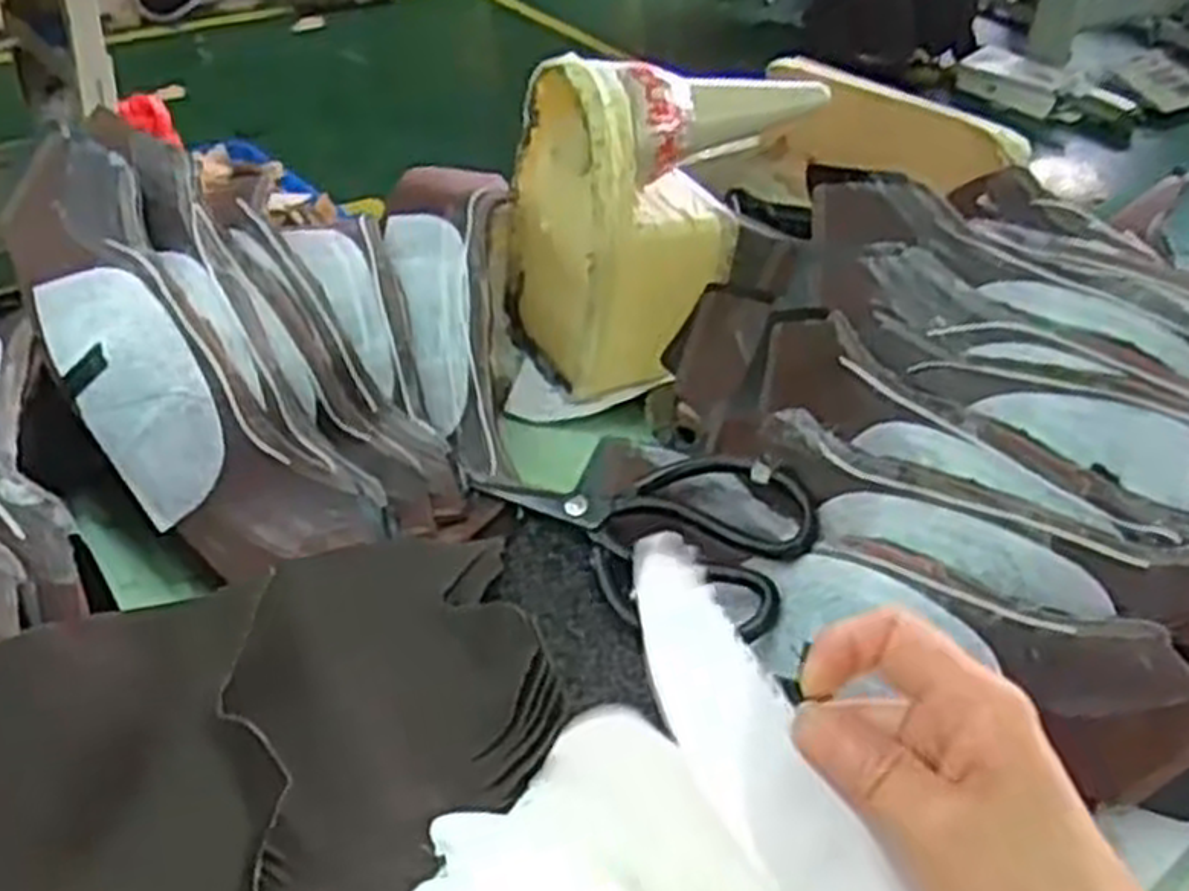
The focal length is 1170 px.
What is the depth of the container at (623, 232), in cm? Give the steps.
Edges: (595, 60), (595, 398)
Physical span ~ 21.3 cm
Apparent span = 398 - 60 = 338 px
Depth = focal length * physical span / apparent span = 1170 * 21.3 / 338 = 73.7 cm
